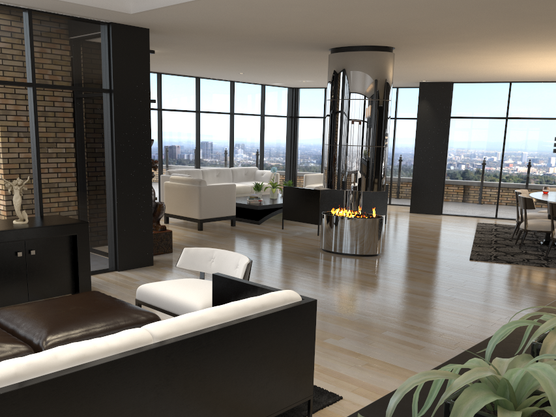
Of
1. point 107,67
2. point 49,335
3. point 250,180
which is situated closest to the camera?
point 49,335

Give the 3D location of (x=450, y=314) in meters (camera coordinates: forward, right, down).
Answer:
(5.36, 1.61, 0.99)

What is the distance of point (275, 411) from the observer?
115 inches

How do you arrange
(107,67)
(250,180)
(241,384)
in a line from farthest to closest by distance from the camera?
(250,180) > (107,67) > (241,384)

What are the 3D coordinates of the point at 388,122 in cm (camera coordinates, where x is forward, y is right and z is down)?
(772, 146, -113)

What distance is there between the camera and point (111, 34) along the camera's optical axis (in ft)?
20.7

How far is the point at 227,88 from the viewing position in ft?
42.5

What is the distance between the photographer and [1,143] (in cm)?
564

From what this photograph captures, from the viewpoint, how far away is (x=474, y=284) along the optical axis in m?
6.51

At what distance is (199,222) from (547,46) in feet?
18.3

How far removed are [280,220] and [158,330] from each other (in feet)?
28.2

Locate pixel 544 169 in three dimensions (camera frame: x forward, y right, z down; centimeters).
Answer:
(1164, 530, -76)

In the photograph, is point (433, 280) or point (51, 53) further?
point (433, 280)

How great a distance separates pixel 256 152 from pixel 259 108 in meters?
1.01

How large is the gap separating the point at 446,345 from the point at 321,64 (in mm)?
6187

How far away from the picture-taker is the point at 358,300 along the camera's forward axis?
5.72m

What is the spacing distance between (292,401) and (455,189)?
1008cm

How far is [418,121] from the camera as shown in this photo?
1231cm

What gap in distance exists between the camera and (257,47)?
7.93 meters

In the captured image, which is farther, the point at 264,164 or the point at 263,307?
the point at 264,164

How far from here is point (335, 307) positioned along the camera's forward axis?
5481 millimetres

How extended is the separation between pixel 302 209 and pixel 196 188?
1.78 meters
